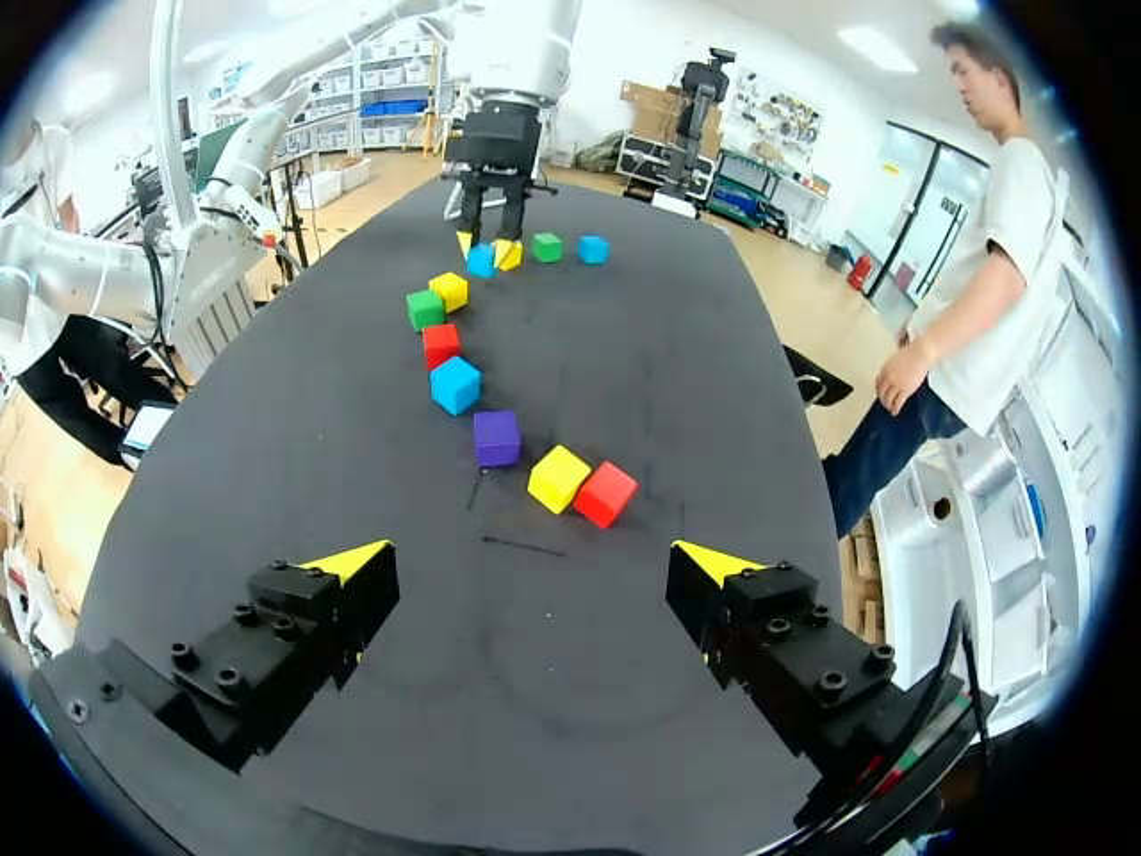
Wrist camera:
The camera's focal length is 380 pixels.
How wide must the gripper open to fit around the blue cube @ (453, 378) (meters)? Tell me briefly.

Just about 0.041 meters.

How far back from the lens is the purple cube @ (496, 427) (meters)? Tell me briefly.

Estimated at 0.267 meters.

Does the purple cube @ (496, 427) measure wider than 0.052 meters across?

No

